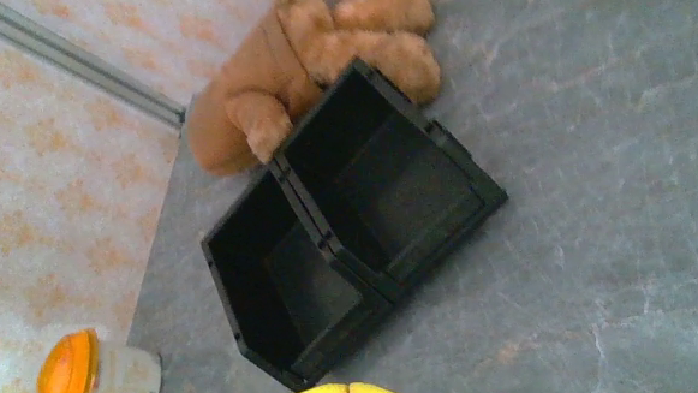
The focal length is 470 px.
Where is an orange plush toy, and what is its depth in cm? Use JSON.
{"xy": [302, 46], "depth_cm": 44.1}
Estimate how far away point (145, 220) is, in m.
0.771
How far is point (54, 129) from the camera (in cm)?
67.1
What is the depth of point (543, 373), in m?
0.320
